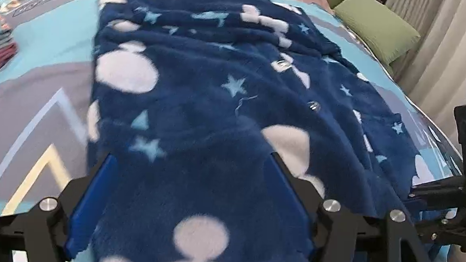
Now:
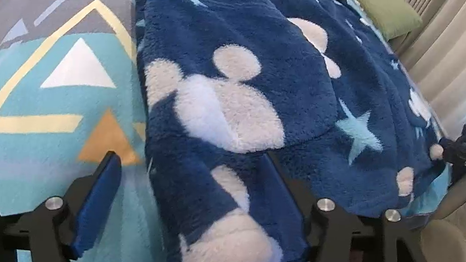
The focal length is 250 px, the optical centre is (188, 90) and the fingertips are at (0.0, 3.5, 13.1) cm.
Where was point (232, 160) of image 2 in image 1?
out of view
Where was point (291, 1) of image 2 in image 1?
[270, 106]
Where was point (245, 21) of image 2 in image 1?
[212, 166]
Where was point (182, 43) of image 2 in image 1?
[135, 230]
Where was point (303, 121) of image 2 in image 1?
out of view
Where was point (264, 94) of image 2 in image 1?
out of view
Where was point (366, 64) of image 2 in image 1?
[353, 178]
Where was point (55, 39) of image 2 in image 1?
[14, 206]
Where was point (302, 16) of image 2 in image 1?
[283, 122]
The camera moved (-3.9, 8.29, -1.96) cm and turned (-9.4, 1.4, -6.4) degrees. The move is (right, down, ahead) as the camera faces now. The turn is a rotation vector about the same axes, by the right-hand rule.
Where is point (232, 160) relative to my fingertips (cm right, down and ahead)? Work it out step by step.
Same point in image 1: out of view, so can't triangulate
Depth by eye ≈ 11.6 cm
Right of the camera ≈ 2.1 cm
Down from the camera ≈ 3.4 cm
Offset = (right, down, depth) − fingertips = (2.1, 3.4, 11.6) − (0.0, 3.5, 13.1) = (2.1, -0.1, -1.5) cm
Between the fingers? maybe
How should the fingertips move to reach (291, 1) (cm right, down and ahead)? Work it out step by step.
Same point in image 1: (270, 106)
Lens distortion: too large to triangulate
Depth by eye ≈ 25.3 cm
Right of the camera ≈ 11.6 cm
Down from the camera ≈ -10.2 cm
Offset = (right, down, depth) − fingertips = (11.6, -10.2, 25.3) − (0.0, 3.5, 13.1) = (11.6, -13.7, 12.2) cm
Between the fingers? no
